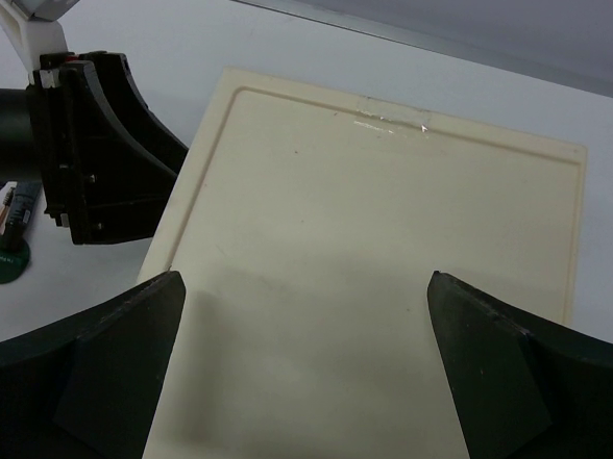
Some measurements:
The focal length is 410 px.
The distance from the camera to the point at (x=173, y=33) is 19.4 inches.
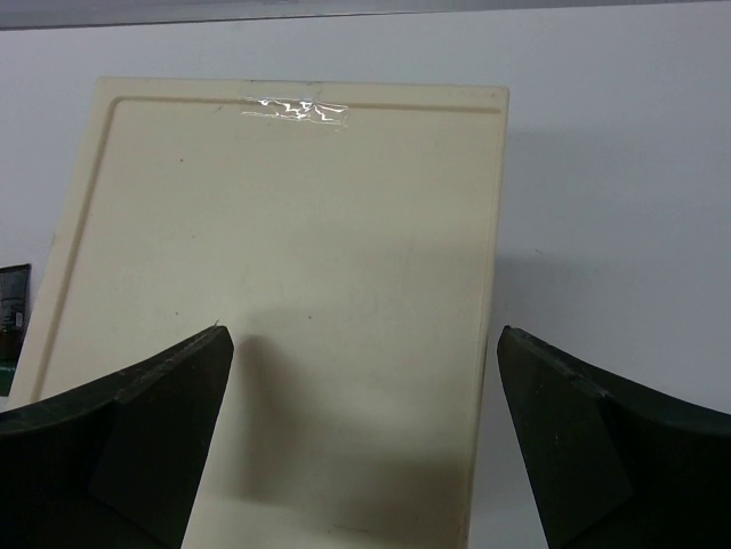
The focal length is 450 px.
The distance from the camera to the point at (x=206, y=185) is 6.6 inches.
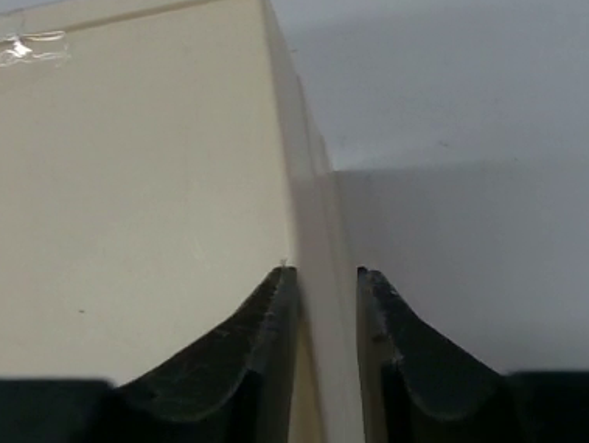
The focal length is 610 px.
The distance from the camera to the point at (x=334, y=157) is 15.7 inches.
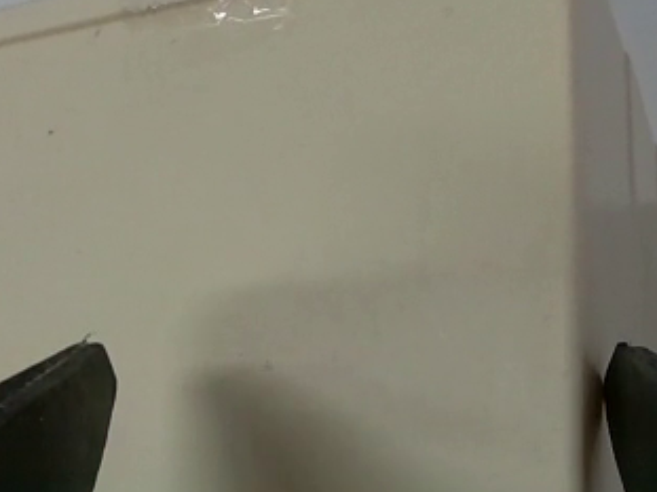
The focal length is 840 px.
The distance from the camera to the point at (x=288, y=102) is 6.6 inches.
